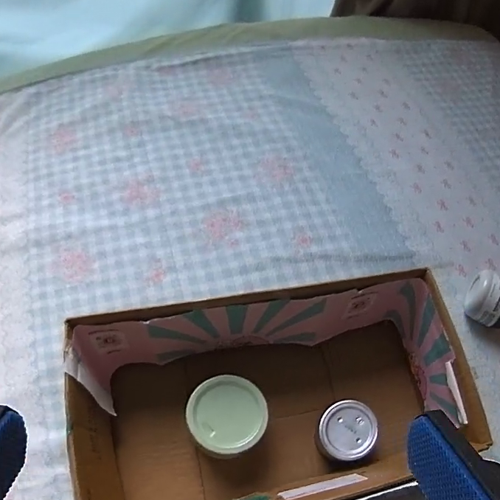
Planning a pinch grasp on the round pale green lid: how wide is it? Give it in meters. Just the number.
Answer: 0.068
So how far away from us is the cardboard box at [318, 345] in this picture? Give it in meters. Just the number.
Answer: 0.434
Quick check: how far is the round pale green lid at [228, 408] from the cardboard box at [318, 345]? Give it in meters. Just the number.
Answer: 0.118
